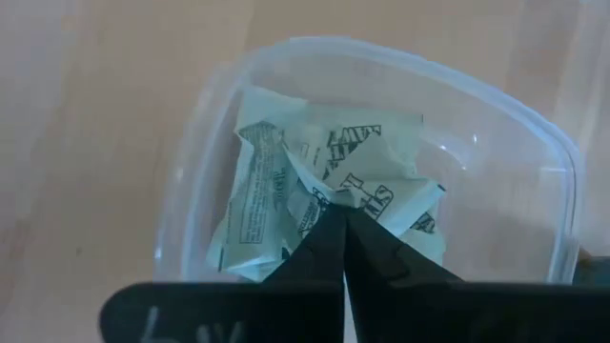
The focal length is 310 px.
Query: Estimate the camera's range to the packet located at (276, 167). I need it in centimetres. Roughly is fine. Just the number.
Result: 11
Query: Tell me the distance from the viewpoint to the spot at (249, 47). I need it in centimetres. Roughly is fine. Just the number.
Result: 11
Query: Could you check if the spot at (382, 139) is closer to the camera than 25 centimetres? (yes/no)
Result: Yes.
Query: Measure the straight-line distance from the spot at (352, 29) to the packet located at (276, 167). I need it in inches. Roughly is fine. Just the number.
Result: 3
